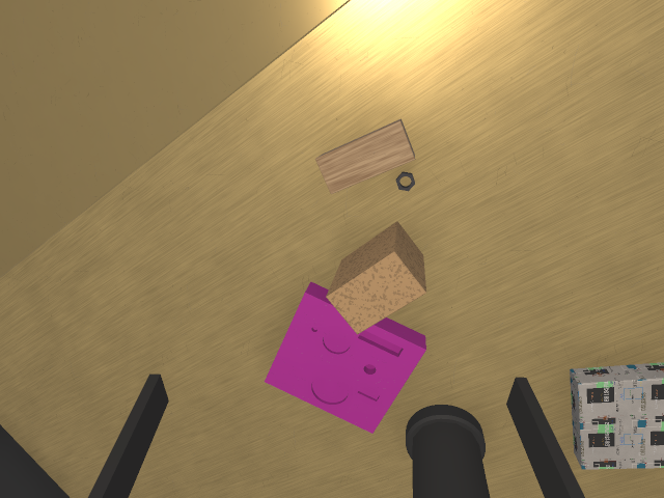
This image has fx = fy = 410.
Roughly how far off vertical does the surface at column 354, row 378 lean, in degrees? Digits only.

90

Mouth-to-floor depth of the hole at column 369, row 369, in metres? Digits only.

0.010

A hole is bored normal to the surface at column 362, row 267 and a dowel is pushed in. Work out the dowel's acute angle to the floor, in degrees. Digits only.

1

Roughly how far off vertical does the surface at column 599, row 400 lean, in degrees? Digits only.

90

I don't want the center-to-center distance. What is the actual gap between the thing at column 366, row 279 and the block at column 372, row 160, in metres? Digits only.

0.055

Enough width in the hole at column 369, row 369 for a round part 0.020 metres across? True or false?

false

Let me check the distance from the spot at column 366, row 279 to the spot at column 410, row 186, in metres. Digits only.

0.108

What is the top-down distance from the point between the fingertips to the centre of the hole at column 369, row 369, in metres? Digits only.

0.200

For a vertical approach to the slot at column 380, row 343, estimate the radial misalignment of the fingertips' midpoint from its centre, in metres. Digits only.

0.166

